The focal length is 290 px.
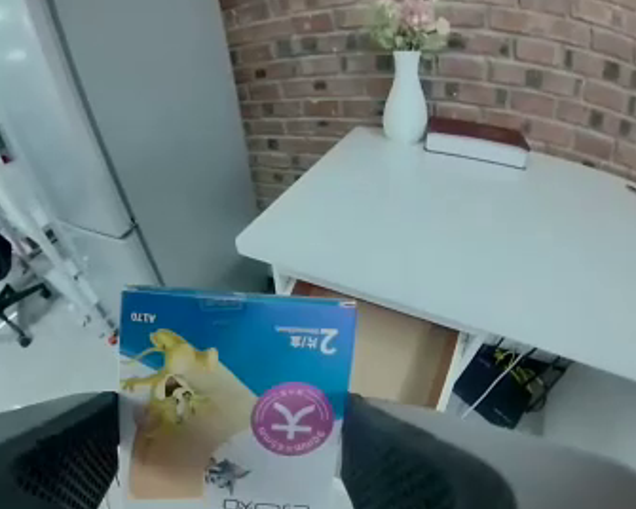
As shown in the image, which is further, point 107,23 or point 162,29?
point 162,29

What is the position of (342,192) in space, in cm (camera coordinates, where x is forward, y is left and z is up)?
(53.8, -4.7, 11.2)

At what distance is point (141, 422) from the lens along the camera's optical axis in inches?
3.10

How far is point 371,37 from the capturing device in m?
0.694

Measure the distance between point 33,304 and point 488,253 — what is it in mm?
2120

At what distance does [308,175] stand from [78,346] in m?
1.353

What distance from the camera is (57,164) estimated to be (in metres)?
0.471

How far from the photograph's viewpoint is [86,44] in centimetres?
35.3

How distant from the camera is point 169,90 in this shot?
0.582 meters

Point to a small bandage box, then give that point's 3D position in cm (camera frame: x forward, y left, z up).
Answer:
(234, 411), at (8.6, 2.5, -5.2)

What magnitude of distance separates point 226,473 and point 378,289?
297 mm

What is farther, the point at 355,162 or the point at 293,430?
the point at 355,162

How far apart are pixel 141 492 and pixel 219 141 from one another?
2.911 ft

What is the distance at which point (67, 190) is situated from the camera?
0.527 meters

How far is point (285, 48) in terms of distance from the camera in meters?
0.774

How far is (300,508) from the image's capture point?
0.296 ft

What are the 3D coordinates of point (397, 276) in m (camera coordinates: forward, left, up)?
(0.381, -0.102, -0.027)
